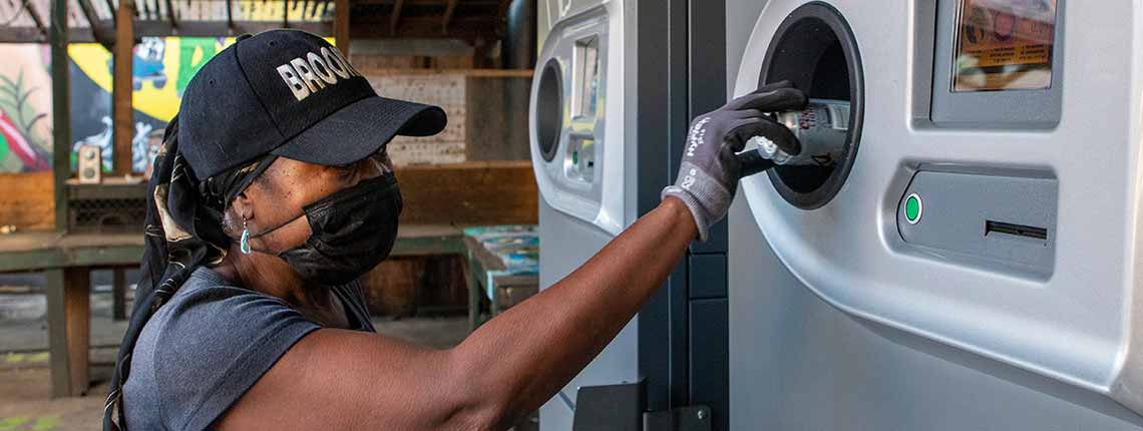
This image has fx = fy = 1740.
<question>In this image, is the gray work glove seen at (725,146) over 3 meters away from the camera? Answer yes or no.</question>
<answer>No.</answer>
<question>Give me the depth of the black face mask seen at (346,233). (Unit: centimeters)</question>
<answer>175.0 centimeters.</answer>
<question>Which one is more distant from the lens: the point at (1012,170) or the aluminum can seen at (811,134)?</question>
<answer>The aluminum can seen at (811,134).</answer>
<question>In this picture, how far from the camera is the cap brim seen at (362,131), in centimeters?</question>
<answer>172.0 centimeters.</answer>
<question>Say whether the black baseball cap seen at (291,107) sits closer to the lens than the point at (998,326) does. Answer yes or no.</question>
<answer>No.</answer>
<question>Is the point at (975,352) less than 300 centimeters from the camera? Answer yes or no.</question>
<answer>Yes.</answer>
